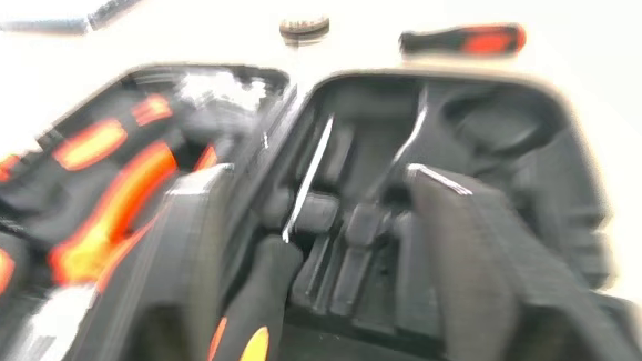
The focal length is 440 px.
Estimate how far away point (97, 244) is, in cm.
17.4
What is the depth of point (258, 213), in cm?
18.1
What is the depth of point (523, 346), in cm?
7.1
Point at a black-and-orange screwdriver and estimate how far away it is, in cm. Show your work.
Position in the image: (492, 39)
Edges: (401, 46), (526, 38)
Apparent span = √((526 - 401)² + (46 - 38)²) = 125 px
Actual span ≈ 8.5 cm
Depth = focal length × actual span / apparent span = 440 × 8.5 / 125 = 29.9 cm
